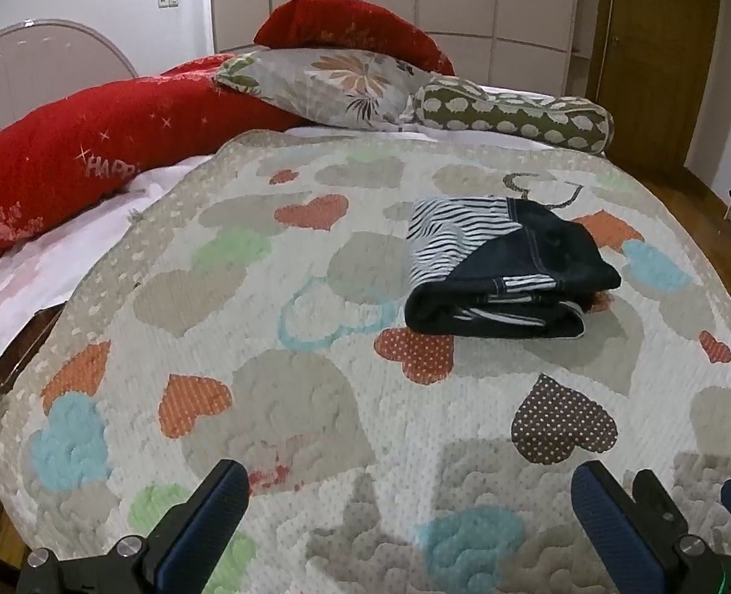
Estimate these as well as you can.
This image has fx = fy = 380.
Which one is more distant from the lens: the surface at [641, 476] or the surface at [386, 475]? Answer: The surface at [386, 475]
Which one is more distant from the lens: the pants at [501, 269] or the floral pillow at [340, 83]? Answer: The floral pillow
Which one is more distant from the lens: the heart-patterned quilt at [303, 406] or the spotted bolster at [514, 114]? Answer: The spotted bolster
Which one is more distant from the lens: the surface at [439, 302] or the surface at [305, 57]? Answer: The surface at [305, 57]
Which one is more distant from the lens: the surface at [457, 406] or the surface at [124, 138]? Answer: The surface at [124, 138]
